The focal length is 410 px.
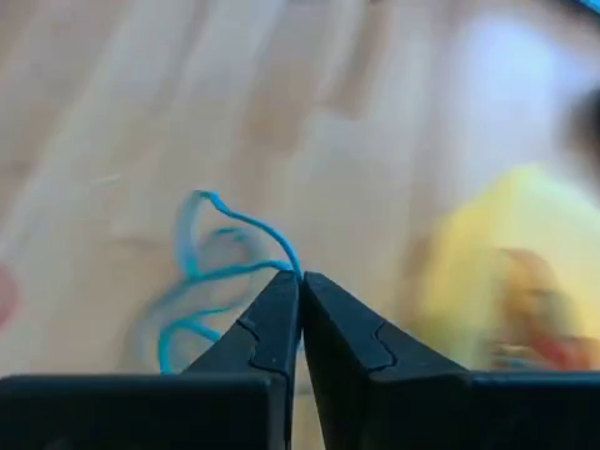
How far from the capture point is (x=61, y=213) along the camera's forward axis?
20.0cm

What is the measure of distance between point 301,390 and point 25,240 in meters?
0.162

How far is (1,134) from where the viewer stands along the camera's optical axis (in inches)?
7.82

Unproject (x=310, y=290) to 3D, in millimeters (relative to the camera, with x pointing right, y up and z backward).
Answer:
(2, -15, -95)

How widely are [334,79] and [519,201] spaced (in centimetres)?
14.8

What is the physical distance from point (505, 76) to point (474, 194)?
0.137 m

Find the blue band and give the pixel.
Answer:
(276, 256)

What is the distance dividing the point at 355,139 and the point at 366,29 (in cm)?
10.5

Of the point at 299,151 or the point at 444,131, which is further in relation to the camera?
the point at 444,131

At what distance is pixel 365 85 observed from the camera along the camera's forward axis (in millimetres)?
310

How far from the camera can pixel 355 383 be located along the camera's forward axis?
6.9 centimetres

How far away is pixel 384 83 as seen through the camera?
31.8cm

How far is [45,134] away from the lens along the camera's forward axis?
0.207 m

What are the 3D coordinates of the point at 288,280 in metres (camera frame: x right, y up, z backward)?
(-0.003, -0.013, -0.099)

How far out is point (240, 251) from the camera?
232 millimetres

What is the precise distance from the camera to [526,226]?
0.307 m

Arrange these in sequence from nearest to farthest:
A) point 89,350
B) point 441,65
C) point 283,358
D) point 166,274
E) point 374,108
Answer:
point 283,358, point 89,350, point 166,274, point 374,108, point 441,65

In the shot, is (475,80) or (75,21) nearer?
(75,21)
